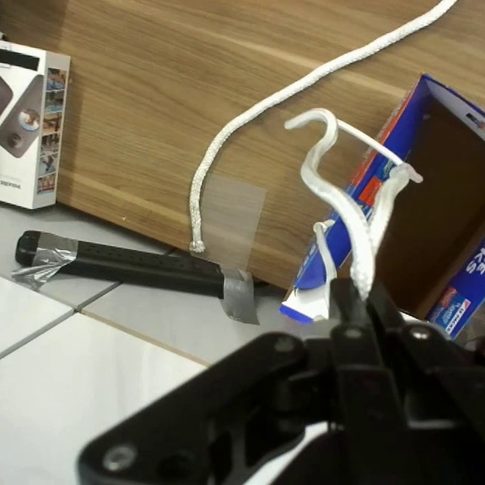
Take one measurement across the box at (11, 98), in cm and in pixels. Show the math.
Actual size ≈ 22.7 cm
Opposite edges: (1, 200), (17, 44)
Size in the image = √((17 − 1)² + (200 − 44)²) = 157 px
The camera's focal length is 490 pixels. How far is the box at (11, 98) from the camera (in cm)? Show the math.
Distance from the camera = focal length × actual size / size in the image = 490 × 22.7 / 157 = 70.8 cm
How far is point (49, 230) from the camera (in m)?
0.740
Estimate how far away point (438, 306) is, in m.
0.552
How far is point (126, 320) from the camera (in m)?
0.583
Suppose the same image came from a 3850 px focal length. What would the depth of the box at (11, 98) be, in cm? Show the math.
Distance from the camera = focal length × actual size / size in the image = 3850 × 22.7 / 157 = 556.7 cm
